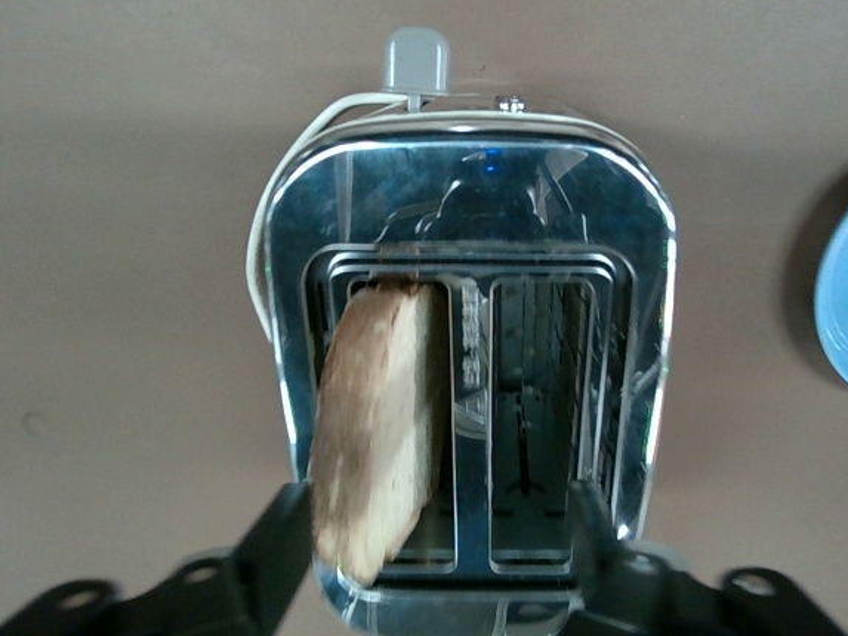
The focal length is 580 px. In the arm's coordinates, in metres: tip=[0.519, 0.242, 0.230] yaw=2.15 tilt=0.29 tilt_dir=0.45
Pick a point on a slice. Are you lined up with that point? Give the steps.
Slice: pixel (382, 406)
Going straight down, the gripper lands at: (457, 386)
Offset right in the picture ~ -0.019 m
Offset up in the picture ~ 0.018 m (measured parallel to the ground, though from here the point appears below the landing spot)
Picture right, in the arm's axes = (cos(yaw), sin(yaw)) = (cos(2.15), sin(2.15)) = (-0.547, 0.837)
Picture up, in the arm's axes = (-sin(yaw), cos(yaw)) = (-0.837, -0.547)
Move = offset right * picture right + offset up * picture up = -0.019 * (-0.547, 0.837) + 0.018 * (-0.837, -0.547) = (-0.005, -0.026) m
New position = tip + move = (0.519, 0.242) + (-0.005, -0.026) = (0.514, 0.216) m
Distance to move = sqrt((-0.005)**2 + (-0.026)**2) = 0.026 m
Lined up (within 0.02 m)? 0.026 >= 0.02, so no
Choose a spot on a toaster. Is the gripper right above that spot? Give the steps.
Toaster: pixel (505, 200)
Going straight down, the gripper lands at: (457, 386)
Offset right in the picture ~ 0.019 m
Offset up in the picture ~ 0.073 m
Picture right, in the arm's axes = (cos(yaw), sin(yaw)) = (cos(2.15), sin(2.15)) = (-0.547, 0.837)
Picture up, in the arm's axes = (-sin(yaw), cos(yaw)) = (-0.837, -0.547)
Move = offset right * picture right + offset up * picture up = 0.019 * (-0.547, 0.837) + 0.073 * (-0.837, -0.547) = (-0.071, -0.024) m
New position = tip + move = (0.519, 0.242) + (-0.071, -0.024) = (0.448, 0.218) m
Distance to move = sqrt((-0.071)**2 + (-0.024)**2) = 0.075 m
Lined up (within 0.02 m)? 0.075 >= 0.02, so no
